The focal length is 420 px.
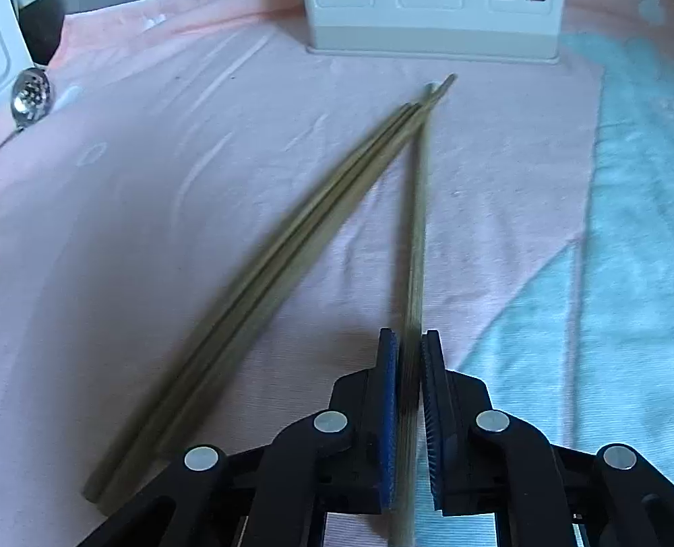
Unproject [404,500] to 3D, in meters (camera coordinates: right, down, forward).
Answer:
(0.016, 0.064, 0.103)

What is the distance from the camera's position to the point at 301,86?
0.252m

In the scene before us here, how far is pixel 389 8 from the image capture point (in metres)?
0.240

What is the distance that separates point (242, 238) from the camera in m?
0.174

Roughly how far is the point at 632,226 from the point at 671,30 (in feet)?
1.079

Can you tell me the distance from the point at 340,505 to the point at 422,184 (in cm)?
13.8

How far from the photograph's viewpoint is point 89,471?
0.118 meters

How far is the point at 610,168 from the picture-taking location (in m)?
0.168

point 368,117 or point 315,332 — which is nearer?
point 315,332

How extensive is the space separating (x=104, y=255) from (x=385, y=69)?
20.7 centimetres

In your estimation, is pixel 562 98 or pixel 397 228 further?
pixel 562 98

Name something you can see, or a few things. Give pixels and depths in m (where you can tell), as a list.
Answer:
- metal slotted ladle (31, 96)
- pink towel (540, 157): 0.179 m

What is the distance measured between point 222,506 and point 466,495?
0.147 feet

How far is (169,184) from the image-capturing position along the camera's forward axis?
0.681ft

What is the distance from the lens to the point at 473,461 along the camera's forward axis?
72mm

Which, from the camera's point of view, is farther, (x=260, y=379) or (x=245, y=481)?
(x=260, y=379)

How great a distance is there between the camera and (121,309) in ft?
0.528

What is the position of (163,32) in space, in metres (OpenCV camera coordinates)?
(-0.201, -0.253, 0.370)
